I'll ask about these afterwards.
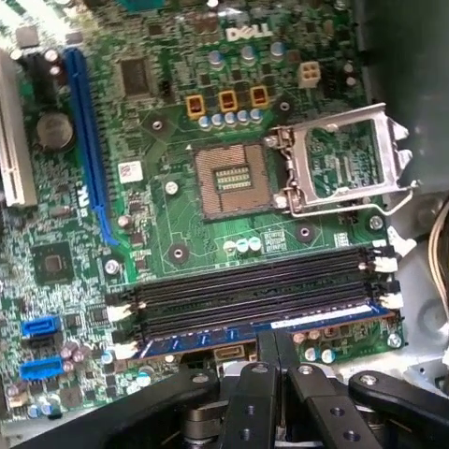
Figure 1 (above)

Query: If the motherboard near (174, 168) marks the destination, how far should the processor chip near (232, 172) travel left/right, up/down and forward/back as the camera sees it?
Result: 34 mm left, 2 mm up and 1 mm back
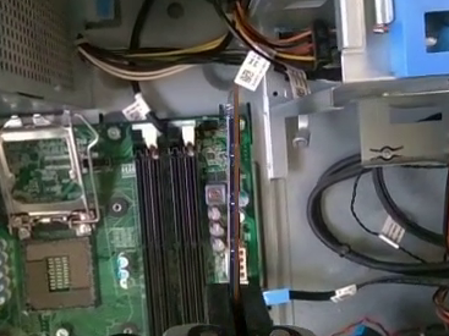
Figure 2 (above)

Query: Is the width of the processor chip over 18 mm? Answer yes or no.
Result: yes
